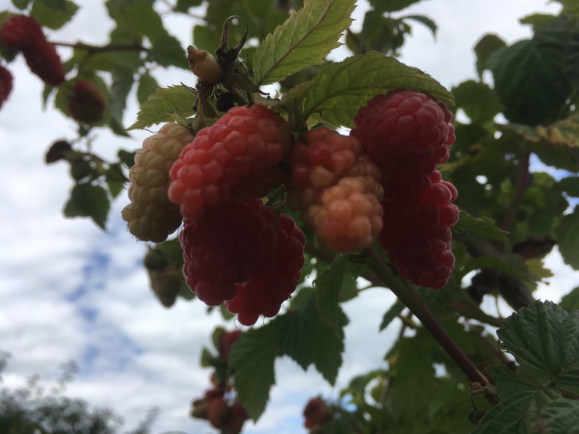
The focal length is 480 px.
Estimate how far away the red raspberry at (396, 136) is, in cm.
11.4
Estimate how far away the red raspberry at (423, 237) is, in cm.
12.7
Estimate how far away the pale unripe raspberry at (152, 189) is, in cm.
12.2
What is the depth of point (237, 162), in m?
0.111
